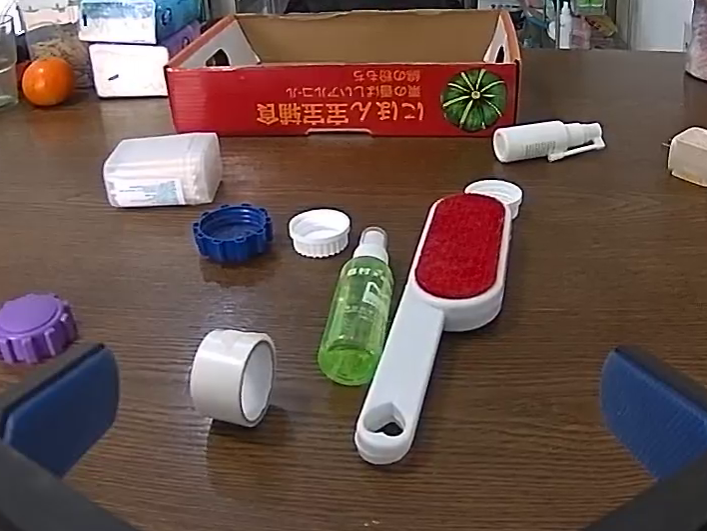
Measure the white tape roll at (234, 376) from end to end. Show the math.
Physical span ≈ 4.6 cm
Opposite edges: (226, 425), (237, 330)
Apparent span = sqrt((237 - 226)^2 + (425 - 330)^2) = 96 px
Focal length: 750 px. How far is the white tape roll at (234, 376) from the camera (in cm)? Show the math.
Depth = focal length * physical span / apparent span = 750 * 4.6 / 96 = 35.9 cm
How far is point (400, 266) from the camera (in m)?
0.481
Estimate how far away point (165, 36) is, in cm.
82.0
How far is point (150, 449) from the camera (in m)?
0.335
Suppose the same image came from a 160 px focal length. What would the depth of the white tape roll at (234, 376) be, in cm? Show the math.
Depth = focal length * physical span / apparent span = 160 * 4.6 / 96 = 7.7 cm
